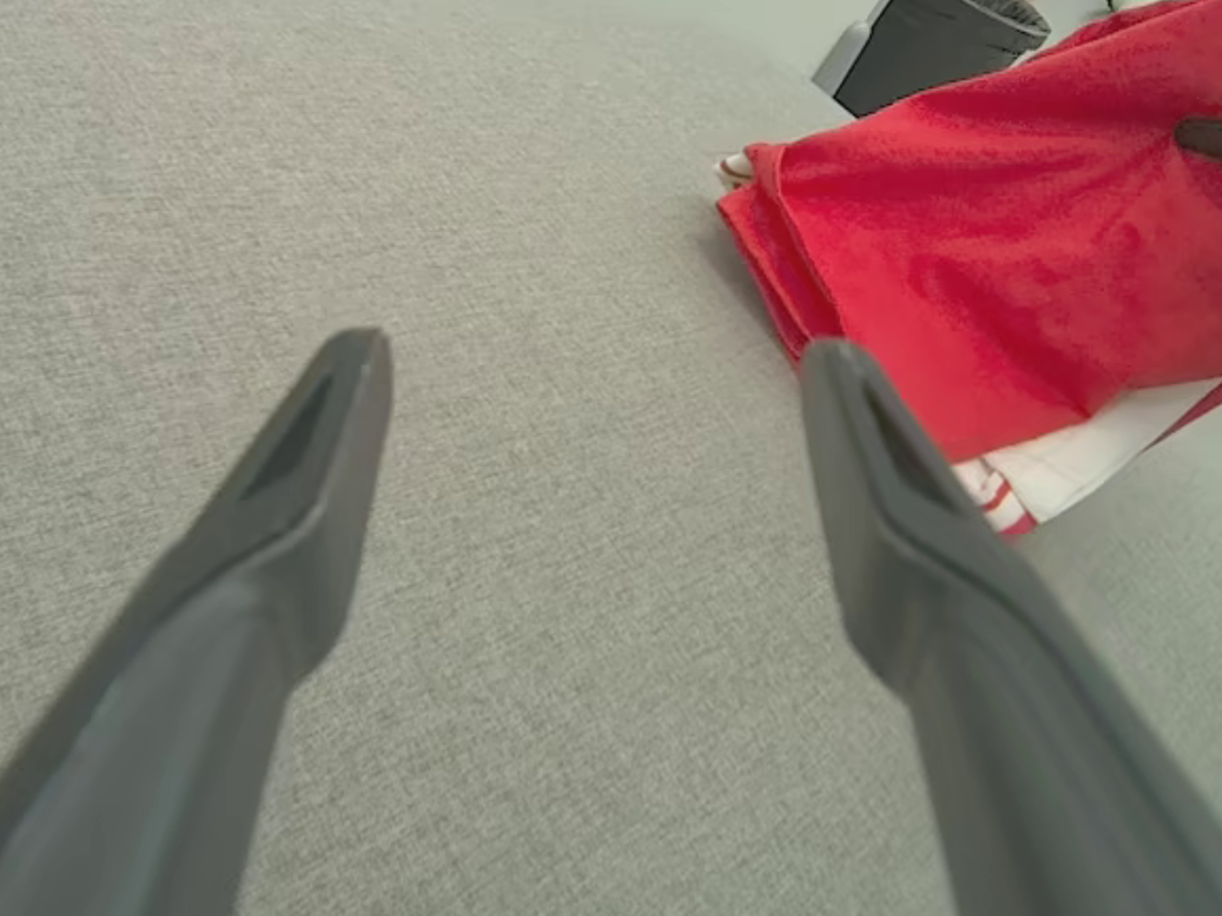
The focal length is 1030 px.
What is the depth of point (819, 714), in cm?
28.1
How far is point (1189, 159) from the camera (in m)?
0.379
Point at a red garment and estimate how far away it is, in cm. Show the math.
Pixel: (1056, 260)
Edge pixels: (999, 75), (1115, 395)
Apparent span = sqrt((1115 - 999)^2 + (395 - 75)^2) = 340 px
Real span ≈ 12.7 cm
Distance = focal length * real span / apparent span = 1030 * 12.7 / 340 = 38.5 cm
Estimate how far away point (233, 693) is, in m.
0.069
